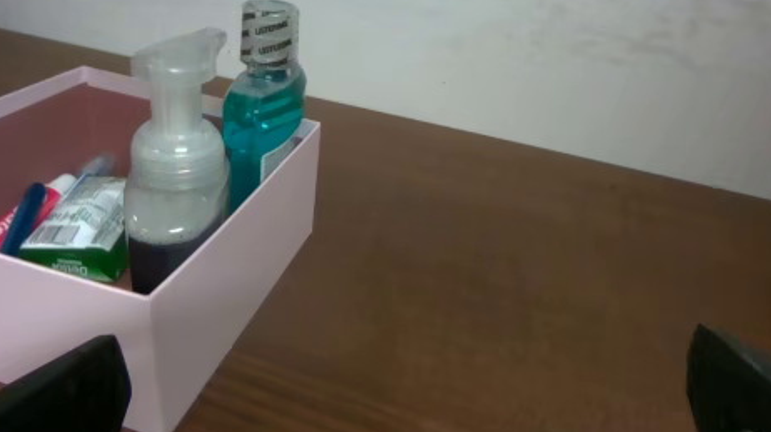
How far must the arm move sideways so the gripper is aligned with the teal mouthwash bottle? Left 2.7 inches
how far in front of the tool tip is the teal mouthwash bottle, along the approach 8.5 inches
